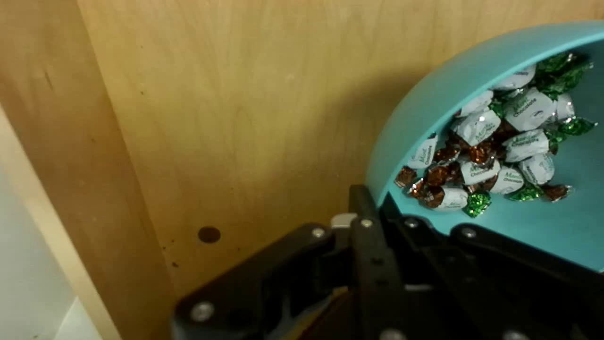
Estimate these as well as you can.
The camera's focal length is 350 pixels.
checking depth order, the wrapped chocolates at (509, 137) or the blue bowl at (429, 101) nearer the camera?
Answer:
the blue bowl
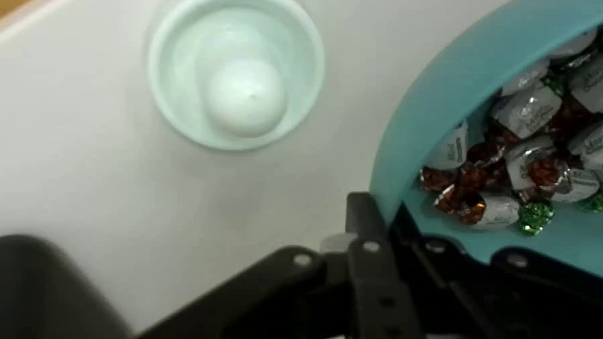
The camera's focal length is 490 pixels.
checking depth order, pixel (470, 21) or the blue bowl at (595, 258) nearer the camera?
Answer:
the blue bowl at (595, 258)
